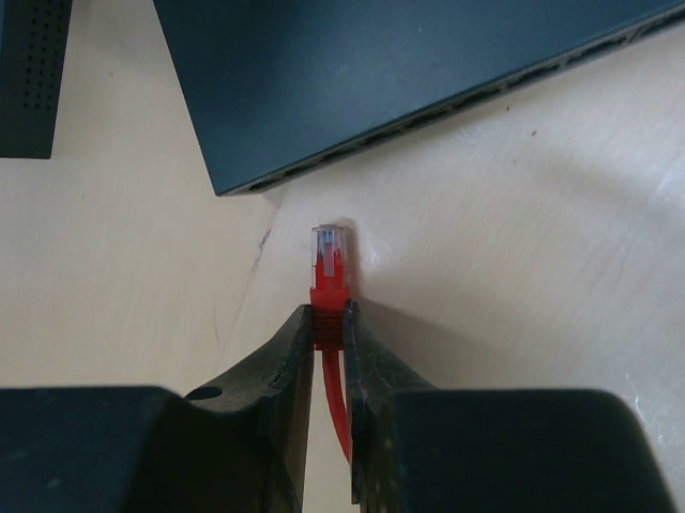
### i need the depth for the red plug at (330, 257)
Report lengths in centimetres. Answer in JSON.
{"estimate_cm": 14.3}

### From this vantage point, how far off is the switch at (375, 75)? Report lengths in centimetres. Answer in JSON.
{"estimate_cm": 10.9}

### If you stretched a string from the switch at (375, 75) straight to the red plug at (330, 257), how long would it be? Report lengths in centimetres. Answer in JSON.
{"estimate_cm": 5.9}

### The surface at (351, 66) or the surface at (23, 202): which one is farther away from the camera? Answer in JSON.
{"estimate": "surface at (23, 202)"}

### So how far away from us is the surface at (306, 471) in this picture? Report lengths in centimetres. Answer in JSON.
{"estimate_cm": 17.3}

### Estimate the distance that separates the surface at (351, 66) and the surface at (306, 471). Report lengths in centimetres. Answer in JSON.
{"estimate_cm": 15.3}

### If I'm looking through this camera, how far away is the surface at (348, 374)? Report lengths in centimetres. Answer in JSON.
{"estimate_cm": 8.8}

